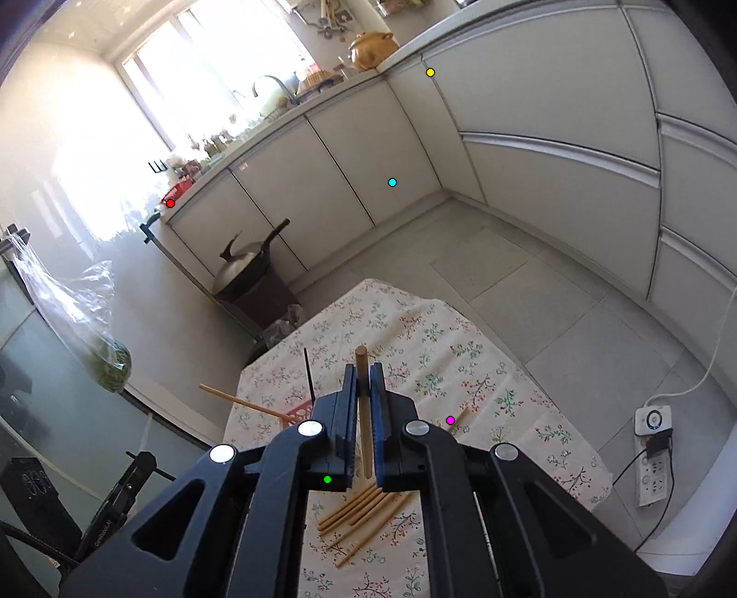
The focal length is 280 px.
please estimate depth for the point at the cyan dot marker roughly 50.3 in
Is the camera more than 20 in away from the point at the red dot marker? yes
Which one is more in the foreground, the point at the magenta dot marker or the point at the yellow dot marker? the point at the magenta dot marker
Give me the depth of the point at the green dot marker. roughly 2.6 in
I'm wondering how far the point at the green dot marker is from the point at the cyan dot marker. roughly 53.6 in
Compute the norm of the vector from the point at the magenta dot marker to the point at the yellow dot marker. roughly 38.9 in
